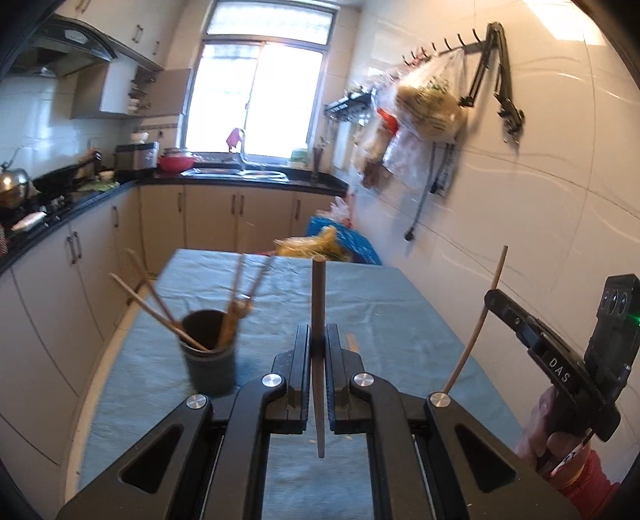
- Depth of the grey-brown chopstick seen at [319, 288] from the viewer?
- 98 millimeters
- camera to the spot at pixel [252, 80] distance pls
- 1576 millimeters
- Give me the depth of the teal tablecloth seen at [400, 320].
- 547 millimeters
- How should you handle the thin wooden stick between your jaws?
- Grip it gently but firmly near the middle so it doesn't slip, tilt or snap.
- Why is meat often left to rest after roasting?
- Resting lets the juices settle back through the meat, so less is lost when it is cut.
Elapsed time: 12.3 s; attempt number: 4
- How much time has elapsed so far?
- 12.3 seconds
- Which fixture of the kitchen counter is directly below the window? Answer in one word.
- Sink
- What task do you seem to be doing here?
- Sorting wooden sticks
